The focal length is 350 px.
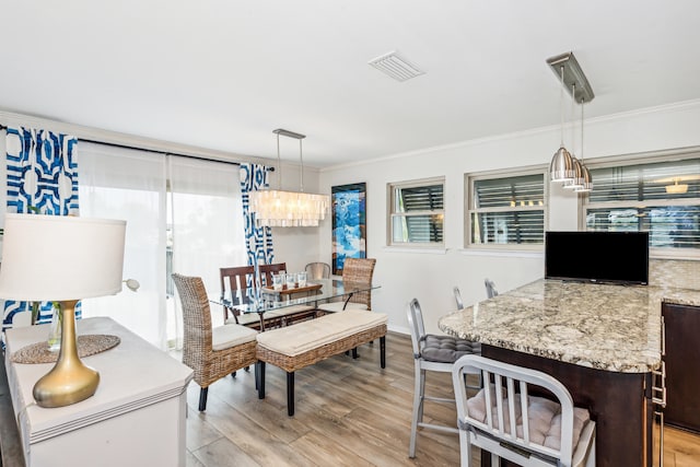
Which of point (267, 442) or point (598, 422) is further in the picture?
point (267, 442)

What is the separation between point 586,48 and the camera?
78.5 inches

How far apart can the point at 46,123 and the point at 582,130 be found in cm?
491

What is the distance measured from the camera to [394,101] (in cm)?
279

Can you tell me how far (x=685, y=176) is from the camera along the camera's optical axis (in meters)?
3.02

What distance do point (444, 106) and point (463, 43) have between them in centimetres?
100

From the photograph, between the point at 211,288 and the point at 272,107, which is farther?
the point at 211,288

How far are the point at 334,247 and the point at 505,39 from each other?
13.1ft

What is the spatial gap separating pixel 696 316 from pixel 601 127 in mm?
1847

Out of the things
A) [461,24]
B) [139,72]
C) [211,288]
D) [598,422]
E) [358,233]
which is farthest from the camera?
[358,233]

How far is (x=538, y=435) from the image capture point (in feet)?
4.25

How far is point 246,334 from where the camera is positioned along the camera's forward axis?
2.91 metres

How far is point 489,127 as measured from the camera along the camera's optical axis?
354 cm

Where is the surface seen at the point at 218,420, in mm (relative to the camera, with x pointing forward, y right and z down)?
(2568, -966, 1370)

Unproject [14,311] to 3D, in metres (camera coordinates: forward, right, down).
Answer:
(3.07, -2.93, 0.68)

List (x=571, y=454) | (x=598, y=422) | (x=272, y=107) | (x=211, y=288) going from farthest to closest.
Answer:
1. (x=211, y=288)
2. (x=272, y=107)
3. (x=598, y=422)
4. (x=571, y=454)

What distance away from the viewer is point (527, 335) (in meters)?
1.51

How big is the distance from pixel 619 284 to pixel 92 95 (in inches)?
169

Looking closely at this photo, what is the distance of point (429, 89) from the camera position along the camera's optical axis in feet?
8.38

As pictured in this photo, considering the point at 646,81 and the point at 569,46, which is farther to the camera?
the point at 646,81

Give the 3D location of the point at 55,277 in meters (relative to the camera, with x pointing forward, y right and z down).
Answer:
(0.98, -0.82, 0.12)

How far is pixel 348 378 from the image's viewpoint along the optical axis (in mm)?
3270

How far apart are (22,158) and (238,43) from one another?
258cm
